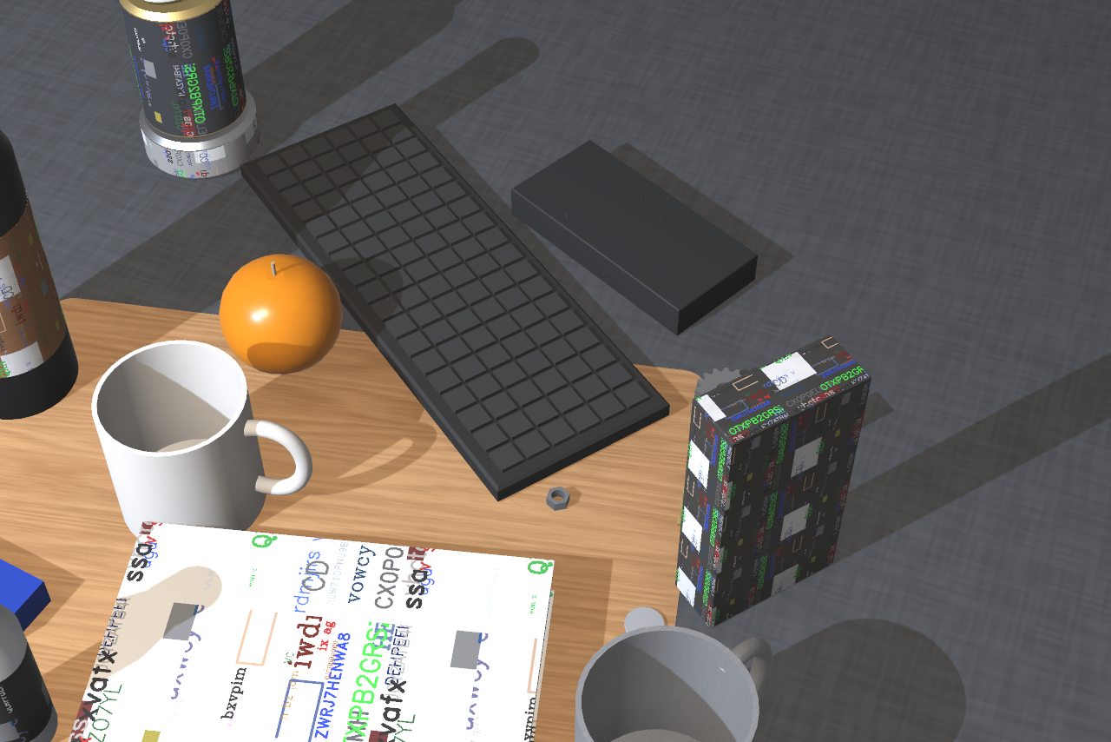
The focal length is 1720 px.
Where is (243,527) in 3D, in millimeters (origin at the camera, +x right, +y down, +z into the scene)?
(-190, 95, 1047)

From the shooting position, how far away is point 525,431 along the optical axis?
1.083 m

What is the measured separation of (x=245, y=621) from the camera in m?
0.970

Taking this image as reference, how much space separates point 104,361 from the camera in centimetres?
114.3

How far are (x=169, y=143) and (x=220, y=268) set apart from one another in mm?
109

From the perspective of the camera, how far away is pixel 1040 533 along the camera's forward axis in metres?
1.051

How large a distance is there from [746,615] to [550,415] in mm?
182

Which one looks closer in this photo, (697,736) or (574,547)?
(697,736)

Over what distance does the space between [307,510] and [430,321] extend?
0.527ft

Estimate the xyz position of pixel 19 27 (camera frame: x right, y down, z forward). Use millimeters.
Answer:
(-431, -276, 1385)

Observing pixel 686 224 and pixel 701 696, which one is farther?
pixel 686 224

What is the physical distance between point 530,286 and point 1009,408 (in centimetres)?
32.6

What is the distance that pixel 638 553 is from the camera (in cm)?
104.0

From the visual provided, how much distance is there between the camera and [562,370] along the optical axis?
43.95 inches

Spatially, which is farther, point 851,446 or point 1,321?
point 1,321

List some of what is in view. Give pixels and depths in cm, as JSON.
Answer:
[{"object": "mug", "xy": [180, 416], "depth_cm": 107.6}, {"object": "box", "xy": [634, 236], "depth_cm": 118.8}]

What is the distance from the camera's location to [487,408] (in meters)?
1.097

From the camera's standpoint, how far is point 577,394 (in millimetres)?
1102
